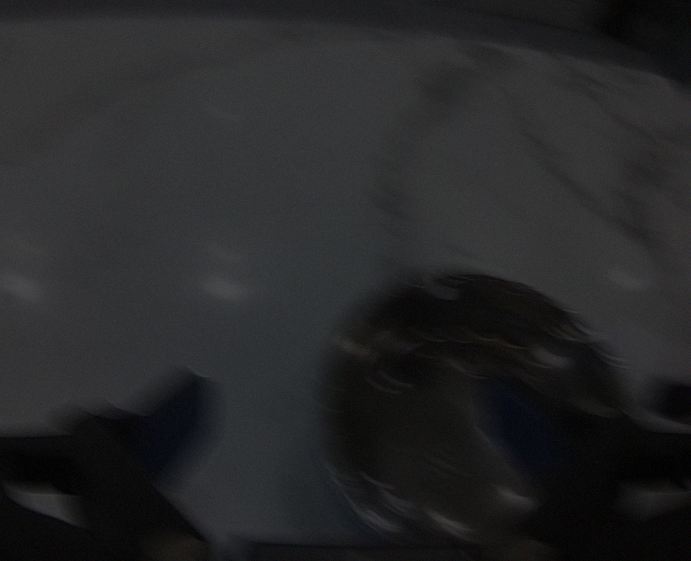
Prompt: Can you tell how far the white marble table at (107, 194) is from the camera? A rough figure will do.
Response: 32 cm

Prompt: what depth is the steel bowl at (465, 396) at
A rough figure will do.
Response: 25 cm

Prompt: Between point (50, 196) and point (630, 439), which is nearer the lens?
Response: point (630, 439)

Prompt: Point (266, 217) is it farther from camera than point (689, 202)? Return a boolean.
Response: false

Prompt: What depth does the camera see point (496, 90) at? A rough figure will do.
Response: 47 cm

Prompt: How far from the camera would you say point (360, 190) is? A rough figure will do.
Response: 36 cm

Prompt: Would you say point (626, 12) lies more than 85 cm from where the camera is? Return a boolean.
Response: true

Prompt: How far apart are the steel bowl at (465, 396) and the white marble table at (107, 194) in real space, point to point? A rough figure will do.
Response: 23 cm

